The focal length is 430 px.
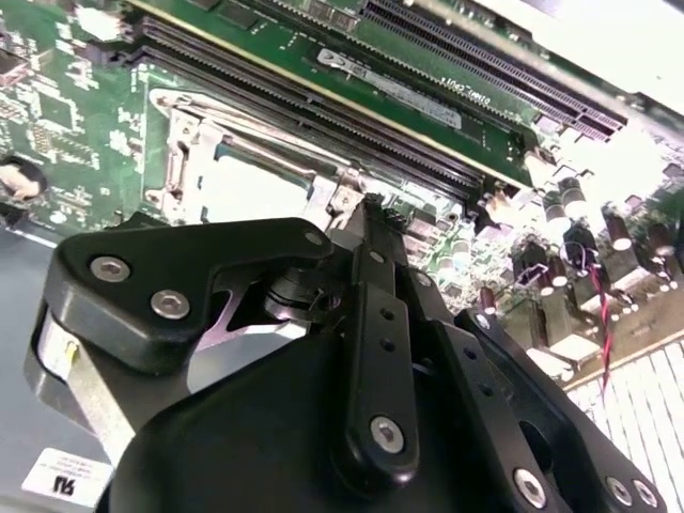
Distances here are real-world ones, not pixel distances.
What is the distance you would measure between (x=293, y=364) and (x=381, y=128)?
0.332 ft

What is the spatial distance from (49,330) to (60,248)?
1.5cm

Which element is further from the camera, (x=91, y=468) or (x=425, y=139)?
(x=91, y=468)

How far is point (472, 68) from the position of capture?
12.5 cm

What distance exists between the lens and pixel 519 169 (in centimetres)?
13.0

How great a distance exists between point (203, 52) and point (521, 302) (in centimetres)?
17.8

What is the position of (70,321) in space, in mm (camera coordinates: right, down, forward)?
(-45, 11, 69)

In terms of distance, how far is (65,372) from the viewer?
74 millimetres

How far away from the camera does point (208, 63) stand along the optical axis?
0.151m

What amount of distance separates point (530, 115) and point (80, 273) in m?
0.139

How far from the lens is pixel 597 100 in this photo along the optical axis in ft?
0.423

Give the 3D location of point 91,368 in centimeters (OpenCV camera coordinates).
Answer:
(-4.0, 1.8, 6.8)

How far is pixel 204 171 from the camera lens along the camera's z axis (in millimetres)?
178

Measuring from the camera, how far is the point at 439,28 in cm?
11.9

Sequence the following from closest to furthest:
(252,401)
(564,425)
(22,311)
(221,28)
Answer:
(252,401), (564,425), (221,28), (22,311)

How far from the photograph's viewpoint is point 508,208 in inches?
5.93

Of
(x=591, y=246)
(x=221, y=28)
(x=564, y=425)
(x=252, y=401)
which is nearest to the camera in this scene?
(x=252, y=401)

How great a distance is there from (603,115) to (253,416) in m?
0.131

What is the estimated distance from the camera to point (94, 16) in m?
0.127

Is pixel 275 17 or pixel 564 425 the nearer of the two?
pixel 564 425

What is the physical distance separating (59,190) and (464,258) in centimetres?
20.3

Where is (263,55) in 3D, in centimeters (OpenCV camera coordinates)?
(-2.1, -5.4, 11.3)

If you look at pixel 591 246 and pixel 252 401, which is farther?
pixel 591 246
